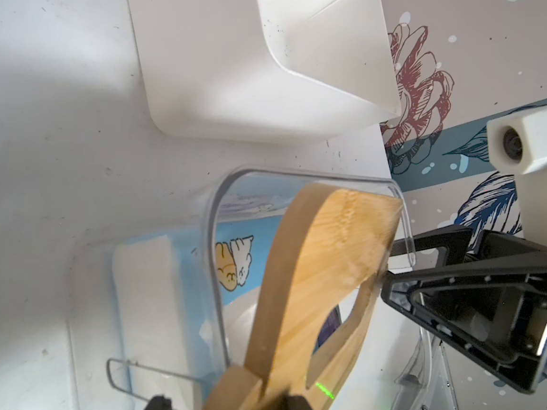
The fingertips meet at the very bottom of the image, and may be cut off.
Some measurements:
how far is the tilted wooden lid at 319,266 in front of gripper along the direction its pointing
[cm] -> Along the gripper's pointing direction, the tilted wooden lid at 319,266 lies ahead of the fingertips by 1.9cm.
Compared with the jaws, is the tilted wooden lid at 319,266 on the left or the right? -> The tilted wooden lid at 319,266 is positioned to the gripper's right.
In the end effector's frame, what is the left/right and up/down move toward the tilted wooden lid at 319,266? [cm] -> Aligning the claw with the tilted wooden lid at 319,266 in the gripper frame takes 2.6cm right and 3.5cm up.
